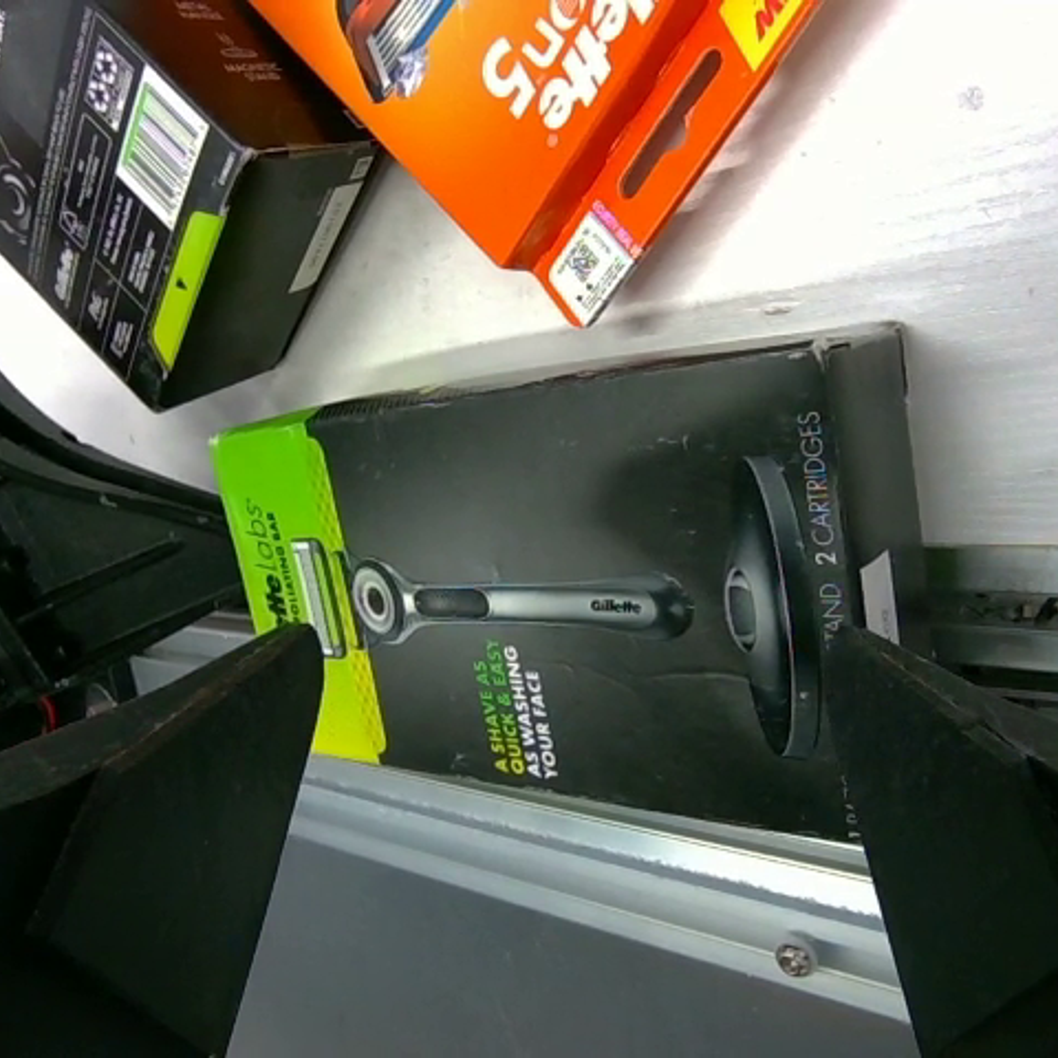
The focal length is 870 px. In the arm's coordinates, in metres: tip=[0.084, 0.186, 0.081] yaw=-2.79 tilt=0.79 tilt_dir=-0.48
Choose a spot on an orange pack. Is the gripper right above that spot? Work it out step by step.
Orange pack: pixel (563, 122)
Spot straight below the gripper: (650, 579)
Offset right in the image ≈ -0.044 m
Offset up in the image ≈ 0.091 m
Image right, in the arm's axes = (cos(yaw), sin(yaw)) = (cos(-2.79), sin(-2.79)) = (-0.939, -0.344)
Image up, in the arm's axes = (-sin(yaw), cos(yaw)) = (0.344, -0.939)
Move = offset right · image right + offset up · image up = -0.044 · (-0.939, -0.344) + 0.091 · (0.344, -0.939) = (0.073, -0.070) m
Target = tip + move = (0.084, 0.186) + (0.073, -0.070) = (0.157, 0.116) m
Length of the move = √(0.073² + (-0.070)²) = 0.101 m
Lined up (within 0.02 m)? 0.101 ≥ 0.02, so no
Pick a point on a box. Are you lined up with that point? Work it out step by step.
Box: pixel (576, 585)
Spot straight below the gripper: (650, 579)
Offset right in the image ≈ -0.018 m
Offset up in the image ≈ -0.005 m
Image right, in the arm's axes = (cos(yaw), sin(yaw)) = (cos(-2.79), sin(-2.79)) = (-0.939, -0.344)
Image up, in the arm's axes = (-sin(yaw), cos(yaw)) = (0.344, -0.939)
Move = offset right · image right + offset up · image up = -0.018 · (-0.939, -0.344) + (-0.005) · (0.344, -0.939) = (0.015, 0.011) m
Target = tip + move = (0.084, 0.186) + (0.015, 0.011) = (0.099, 0.197) m
Length of the move = √(0.015² + 0.011²) = 0.019 m
Lined up (within 0.02 m)? 0.019 < 0.02, so yes
